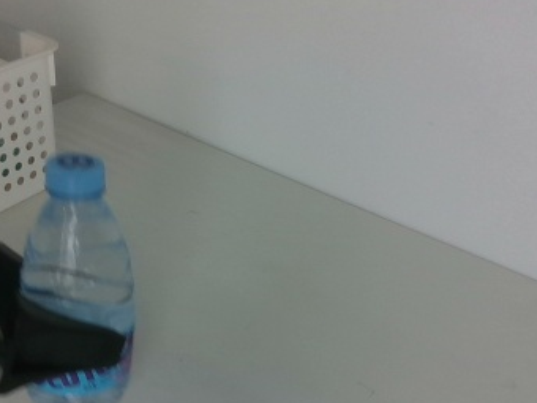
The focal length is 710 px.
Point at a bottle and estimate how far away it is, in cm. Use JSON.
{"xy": [81, 266], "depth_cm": 41.8}
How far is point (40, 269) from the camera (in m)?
0.411
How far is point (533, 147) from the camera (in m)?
0.586
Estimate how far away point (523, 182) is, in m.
0.608
